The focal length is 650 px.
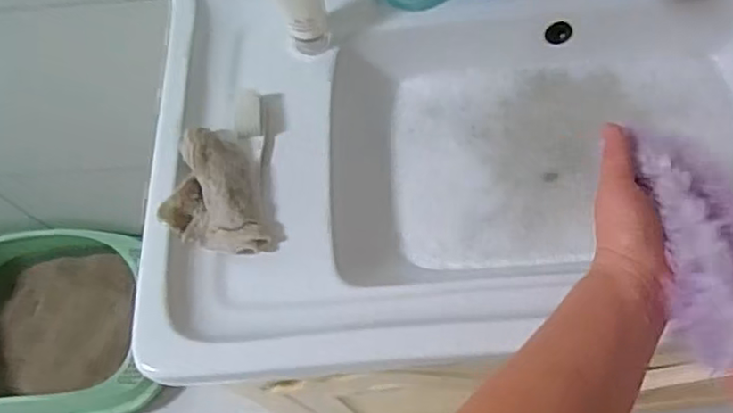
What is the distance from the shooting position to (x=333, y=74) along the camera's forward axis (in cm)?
66.8

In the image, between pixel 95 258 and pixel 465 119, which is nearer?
pixel 465 119

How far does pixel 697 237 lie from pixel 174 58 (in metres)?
0.50

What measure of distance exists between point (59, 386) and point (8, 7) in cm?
86.2

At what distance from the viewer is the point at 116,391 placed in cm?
128.7

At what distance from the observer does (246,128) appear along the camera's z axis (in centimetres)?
64.1

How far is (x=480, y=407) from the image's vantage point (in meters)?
0.31

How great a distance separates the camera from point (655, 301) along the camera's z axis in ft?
1.20

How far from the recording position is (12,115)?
1288 mm

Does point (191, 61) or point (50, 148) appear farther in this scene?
point (50, 148)

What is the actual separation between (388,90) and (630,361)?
1.454 feet

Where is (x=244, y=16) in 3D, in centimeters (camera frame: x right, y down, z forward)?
(-12.1, -19.4, 67.7)

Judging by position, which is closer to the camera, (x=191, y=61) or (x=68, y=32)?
(x=191, y=61)

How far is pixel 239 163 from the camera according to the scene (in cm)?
60.9

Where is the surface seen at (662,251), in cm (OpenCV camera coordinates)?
(18.1, 2.7, 38.1)

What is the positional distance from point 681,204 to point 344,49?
0.40m

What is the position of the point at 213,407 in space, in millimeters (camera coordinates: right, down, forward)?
(-312, 418, 1385)

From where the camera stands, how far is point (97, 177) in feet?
4.85

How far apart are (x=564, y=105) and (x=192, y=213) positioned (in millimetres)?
406

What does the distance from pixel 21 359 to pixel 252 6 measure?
112.3 cm

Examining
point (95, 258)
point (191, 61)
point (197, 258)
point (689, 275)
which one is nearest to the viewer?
point (689, 275)

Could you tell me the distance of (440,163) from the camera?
69.0 cm

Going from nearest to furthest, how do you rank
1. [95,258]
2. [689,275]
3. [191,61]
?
[689,275] → [191,61] → [95,258]
